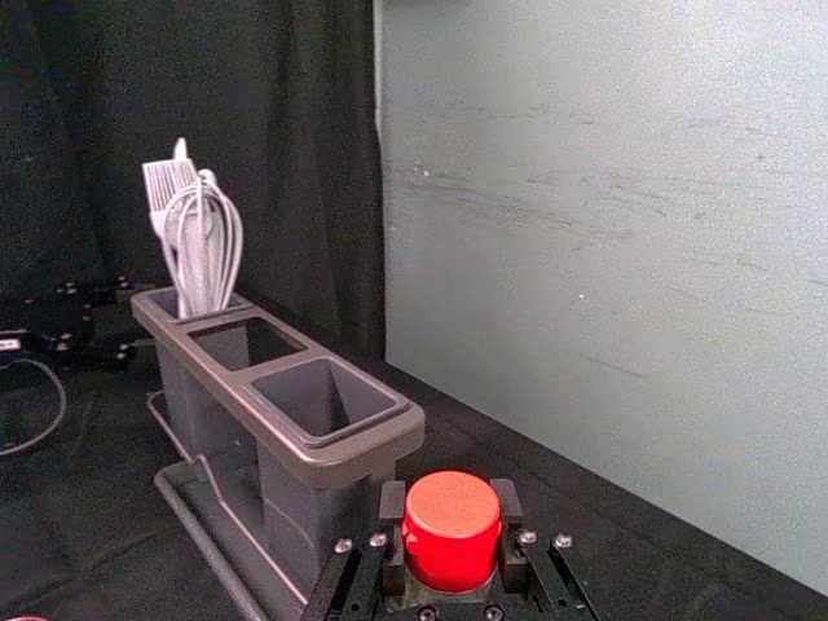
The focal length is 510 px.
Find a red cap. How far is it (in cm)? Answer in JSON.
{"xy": [452, 528], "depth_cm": 13.3}
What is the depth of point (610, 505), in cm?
39.5
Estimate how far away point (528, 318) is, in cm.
80.7
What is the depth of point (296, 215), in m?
0.962
